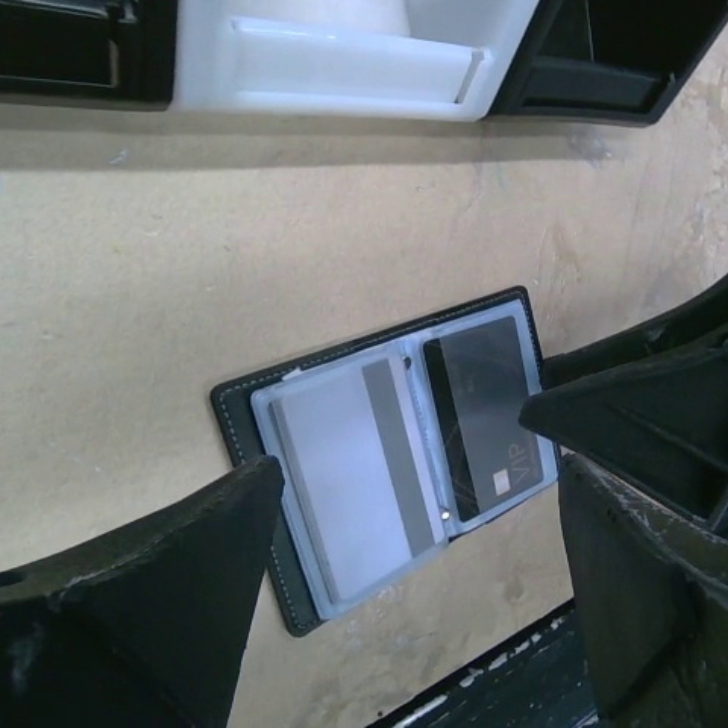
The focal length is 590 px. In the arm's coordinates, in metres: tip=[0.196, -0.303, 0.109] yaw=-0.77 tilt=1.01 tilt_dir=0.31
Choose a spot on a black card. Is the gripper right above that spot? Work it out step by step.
Black card: pixel (481, 417)
Where the gripper would land: (288, 438)
Offset right in the picture ~ 0.092 m
Offset up in the picture ~ 0.004 m
Picture right, in the arm's axes = (cos(yaw), sin(yaw)) = (cos(-0.77), sin(-0.77)) = (0.718, -0.696)
Picture up, in the arm's axes = (-sin(yaw), cos(yaw)) = (0.696, 0.718)
Move = offset right * picture right + offset up * picture up = 0.092 * (0.718, -0.696) + 0.004 * (0.696, 0.718) = (0.069, -0.061) m
New position = tip + move = (0.196, -0.303) + (0.069, -0.061) = (0.265, -0.364) m
Distance to move = sqrt(0.069**2 + (-0.061)**2) = 0.092 m
Lined up (within 0.02 m)? 0.092 >= 0.02, so no
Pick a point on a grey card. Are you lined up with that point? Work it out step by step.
Grey card: pixel (352, 478)
Where the gripper would land: (288, 438)
Offset right in the picture ~ 0.027 m
Offset up in the picture ~ -0.017 m
Picture right, in the arm's axes = (cos(yaw), sin(yaw)) = (cos(-0.77), sin(-0.77)) = (0.718, -0.696)
Picture up, in the arm's axes = (-sin(yaw), cos(yaw)) = (0.696, 0.718)
Move = offset right * picture right + offset up * picture up = 0.027 * (0.718, -0.696) + (-0.017) * (0.696, 0.718) = (0.008, -0.031) m
New position = tip + move = (0.196, -0.303) + (0.008, -0.031) = (0.204, -0.334) m
Distance to move = sqrt(0.008**2 + (-0.031)**2) = 0.032 m
Lined up (within 0.02 m)? 0.032 >= 0.02, so no
